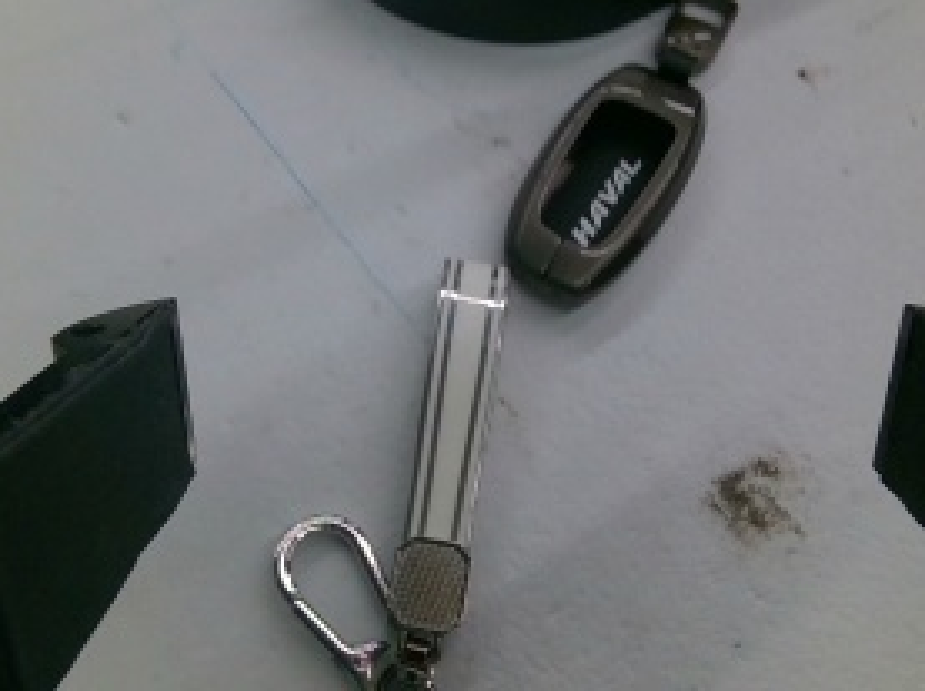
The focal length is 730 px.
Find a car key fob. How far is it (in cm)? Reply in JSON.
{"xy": [609, 171], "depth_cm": 21.5}
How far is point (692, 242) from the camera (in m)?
0.21
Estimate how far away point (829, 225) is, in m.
0.22
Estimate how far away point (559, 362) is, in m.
0.19
